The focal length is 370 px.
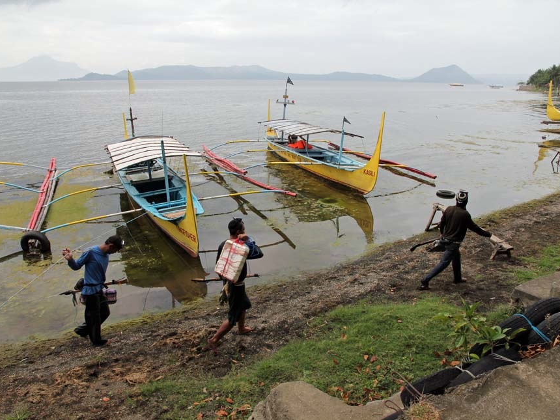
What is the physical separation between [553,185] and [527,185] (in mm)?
1051

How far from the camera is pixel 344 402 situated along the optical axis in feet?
12.6

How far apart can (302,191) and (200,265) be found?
26.7 ft

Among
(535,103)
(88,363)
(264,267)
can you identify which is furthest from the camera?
(535,103)

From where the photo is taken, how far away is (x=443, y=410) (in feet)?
9.79

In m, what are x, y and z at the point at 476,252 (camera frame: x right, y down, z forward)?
(4.71, 1.01, 8.97)

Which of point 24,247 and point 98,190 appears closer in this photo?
point 24,247

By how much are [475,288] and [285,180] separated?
12693 mm

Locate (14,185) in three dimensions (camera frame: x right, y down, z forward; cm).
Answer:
(-1050, -95, 1431)

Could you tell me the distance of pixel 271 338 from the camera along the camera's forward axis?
589cm

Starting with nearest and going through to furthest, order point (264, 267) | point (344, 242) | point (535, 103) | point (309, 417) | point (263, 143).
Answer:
point (309, 417) < point (264, 267) < point (344, 242) < point (263, 143) < point (535, 103)

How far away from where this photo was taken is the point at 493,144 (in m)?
27.7

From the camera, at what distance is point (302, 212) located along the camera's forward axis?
14.2m

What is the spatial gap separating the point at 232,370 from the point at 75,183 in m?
17.1

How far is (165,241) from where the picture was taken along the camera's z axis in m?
11.3

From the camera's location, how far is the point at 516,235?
992cm

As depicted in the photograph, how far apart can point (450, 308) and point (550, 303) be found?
2155 millimetres

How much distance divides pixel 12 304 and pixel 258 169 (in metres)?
15.0

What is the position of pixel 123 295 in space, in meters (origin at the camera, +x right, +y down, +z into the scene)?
(-3.67, 2.00, 8.55)

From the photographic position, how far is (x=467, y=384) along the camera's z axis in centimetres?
324

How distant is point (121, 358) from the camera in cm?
564

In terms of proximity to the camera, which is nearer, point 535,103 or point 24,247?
point 24,247
